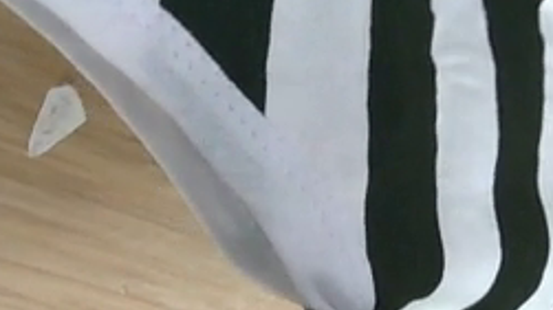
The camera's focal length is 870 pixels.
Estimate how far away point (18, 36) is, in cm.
17.3
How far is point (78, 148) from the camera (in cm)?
18.4
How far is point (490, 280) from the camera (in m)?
0.233
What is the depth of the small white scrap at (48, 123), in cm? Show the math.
True size: about 1.4 cm
Opposite edges: (29, 142), (78, 94)
Apparent size = sqrt((78 - 29)^2 + (142 - 94)^2) = 69 px
Distance = focal length * true size / apparent size = 870 * 1.4 / 69 = 17.7 cm
